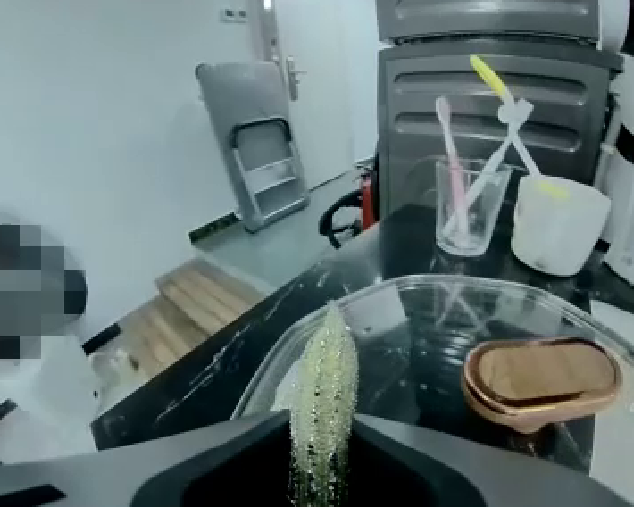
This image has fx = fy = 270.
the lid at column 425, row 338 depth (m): 0.191
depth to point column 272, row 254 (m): 1.641
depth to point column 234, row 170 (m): 1.667
